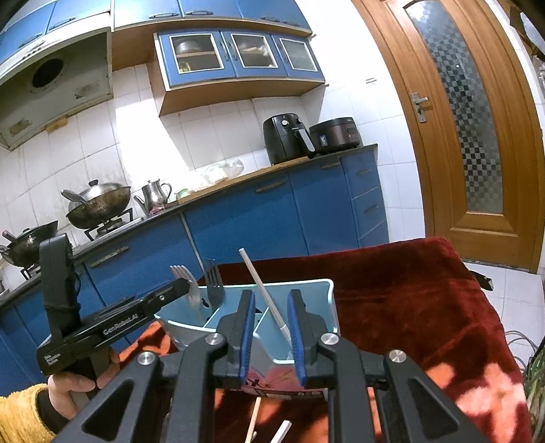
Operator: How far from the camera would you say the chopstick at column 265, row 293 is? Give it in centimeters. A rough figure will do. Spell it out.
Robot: Twenty centimetres.
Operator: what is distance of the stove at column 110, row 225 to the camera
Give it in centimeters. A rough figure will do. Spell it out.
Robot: Seventy-five centimetres.
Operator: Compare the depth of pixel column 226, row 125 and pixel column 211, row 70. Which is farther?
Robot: Pixel column 226, row 125.
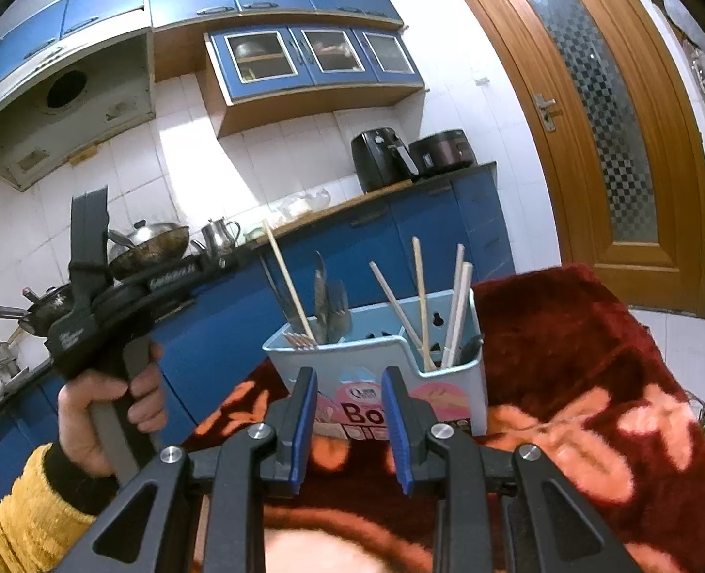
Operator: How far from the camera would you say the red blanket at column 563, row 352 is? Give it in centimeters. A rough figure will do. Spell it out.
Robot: Twenty-four centimetres.
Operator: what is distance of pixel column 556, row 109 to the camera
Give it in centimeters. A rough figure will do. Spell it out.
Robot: Ninety-one centimetres.
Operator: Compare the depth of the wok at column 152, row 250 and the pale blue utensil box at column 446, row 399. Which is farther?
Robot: The wok.
